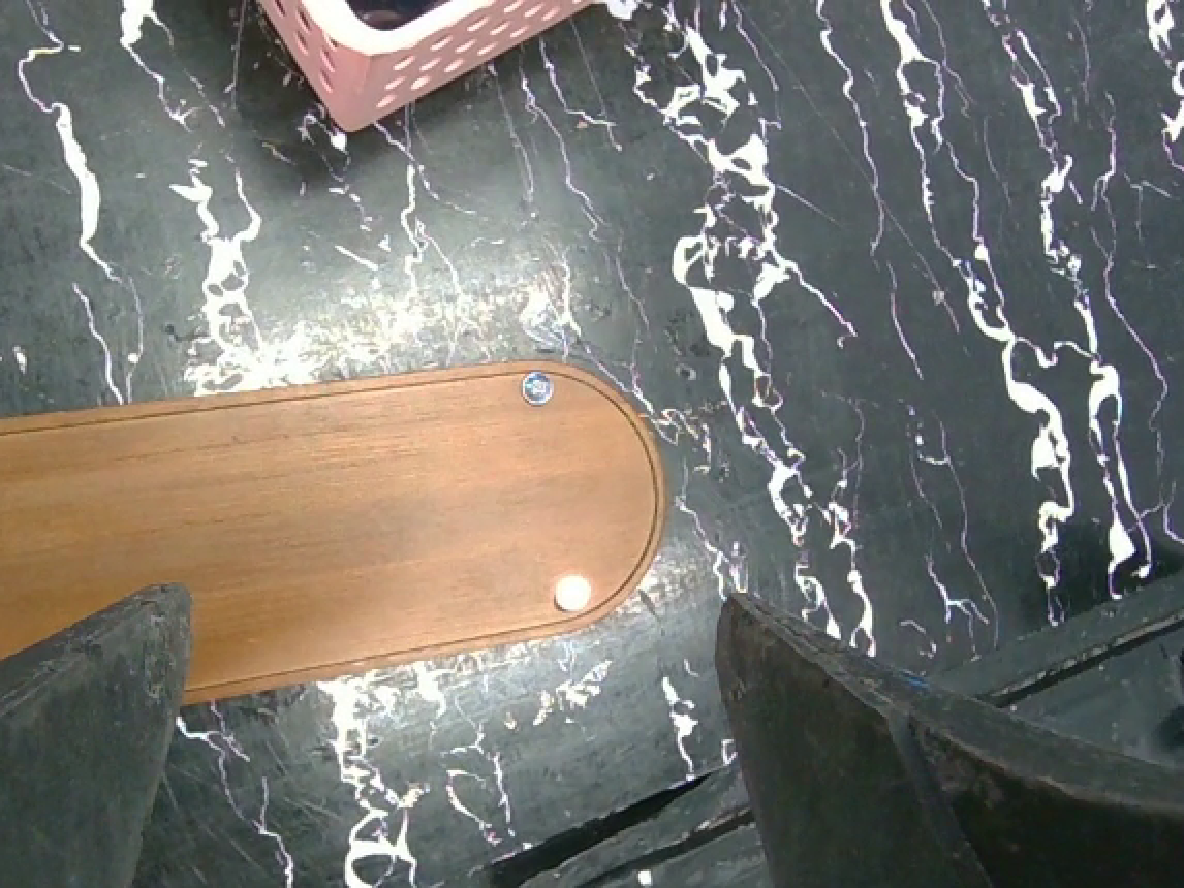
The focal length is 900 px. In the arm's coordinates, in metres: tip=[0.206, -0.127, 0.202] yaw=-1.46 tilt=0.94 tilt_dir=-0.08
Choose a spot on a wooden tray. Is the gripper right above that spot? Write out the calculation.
Wooden tray: at (372, 515)
Where the gripper would land: (335, 572)
Error right in the image ≈ 0.012 m
Error up in the image ≈ 0.020 m
Image right, in the arm's axes = (cos(yaw), sin(yaw)) = (cos(-1.46), sin(-1.46)) = (0.111, -0.994)
Image up, in the arm's axes = (-sin(yaw), cos(yaw)) = (0.994, 0.111)
Move = error right * image right + error up * image up = 0.012 * (0.111, -0.994) + 0.020 * (0.994, 0.111) = (0.021, -0.010) m
Goal = tip + move = (0.206, -0.127) + (0.021, -0.010) = (0.227, -0.137) m
Distance to move = sqrt(0.021^2 + (-0.010)^2) = 0.023 m
Lined up (within 0.02 m)? 0.023 >= 0.02, so no
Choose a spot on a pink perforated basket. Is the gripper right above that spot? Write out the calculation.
Pink perforated basket: at (372, 71)
Where the gripper would land: (335, 572)
Error right in the image ≈ 0.003 m
Error up in the image ≈ 0.153 m
Image right, in the arm's axes = (cos(yaw), sin(yaw)) = (cos(-1.46), sin(-1.46)) = (0.111, -0.994)
Image up, in the arm's axes = (-sin(yaw), cos(yaw)) = (0.994, 0.111)
Move = error right * image right + error up * image up = 0.003 * (0.111, -0.994) + 0.153 * (0.994, 0.111) = (0.152, 0.014) m
Goal = tip + move = (0.206, -0.127) + (0.152, 0.014) = (0.358, -0.113) m
Distance to move = sqrt(0.152^2 + 0.014^2) = 0.153 m
Lined up (within 0.02 m)? 0.153 >= 0.02, so no
